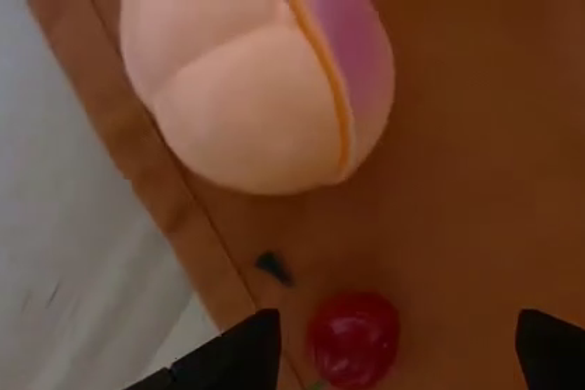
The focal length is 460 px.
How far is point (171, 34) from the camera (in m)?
0.077
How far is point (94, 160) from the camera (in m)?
0.121
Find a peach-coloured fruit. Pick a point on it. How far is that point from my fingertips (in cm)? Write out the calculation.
Where the fingertips would meet: pixel (401, 336), depth ≈ 11.0 cm
Peach-coloured fruit: pixel (263, 86), depth ≈ 7.7 cm
Forward = object depth − fingertip depth = 7.7 − 11.0 = -3.3 cm
Right of the fingertips ≈ -2.7 cm
Down from the fingertips ≈ -4.8 cm
Distance = √(forward² + right² + down²) = √((-3.3)² + (-2.7)² + (-4.8)²) = 6.4 cm
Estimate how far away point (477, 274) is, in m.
0.125
